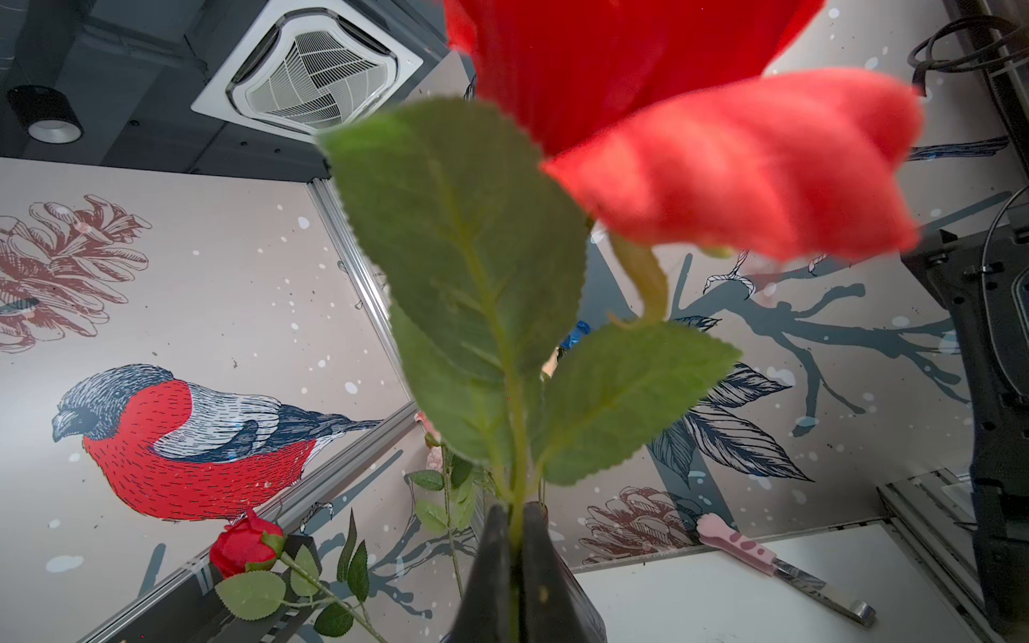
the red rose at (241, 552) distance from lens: 0.350 m.
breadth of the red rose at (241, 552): 0.056 m.
